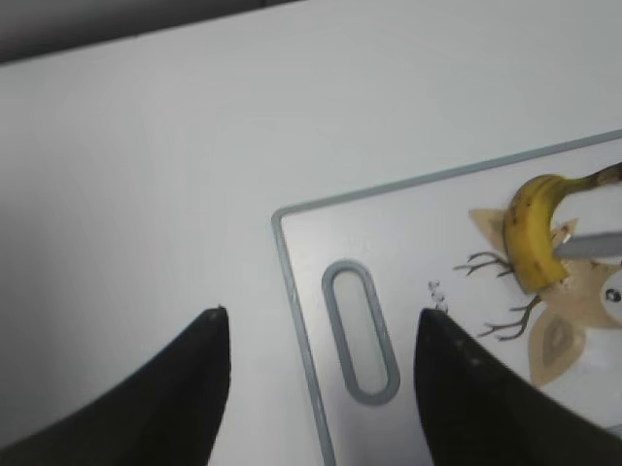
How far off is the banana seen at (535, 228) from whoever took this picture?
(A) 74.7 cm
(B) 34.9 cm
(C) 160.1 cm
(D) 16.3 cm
(B) 34.9 cm

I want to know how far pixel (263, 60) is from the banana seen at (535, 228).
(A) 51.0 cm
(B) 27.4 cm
(B) 27.4 cm

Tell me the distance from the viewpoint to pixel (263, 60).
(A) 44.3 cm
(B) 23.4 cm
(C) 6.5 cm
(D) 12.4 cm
(A) 44.3 cm

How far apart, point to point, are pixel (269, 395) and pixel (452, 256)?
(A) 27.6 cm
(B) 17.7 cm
(B) 17.7 cm

